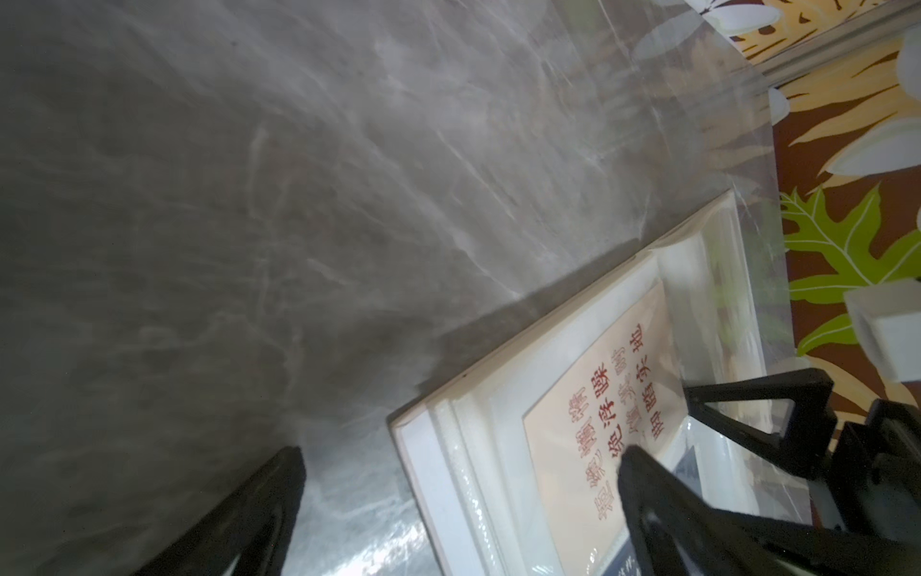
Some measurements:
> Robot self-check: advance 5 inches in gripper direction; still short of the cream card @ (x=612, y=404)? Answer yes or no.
no
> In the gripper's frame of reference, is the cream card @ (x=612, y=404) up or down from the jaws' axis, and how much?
You'd move 1.9 inches down.
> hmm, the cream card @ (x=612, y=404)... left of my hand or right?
For the cream card @ (x=612, y=404), it's right.
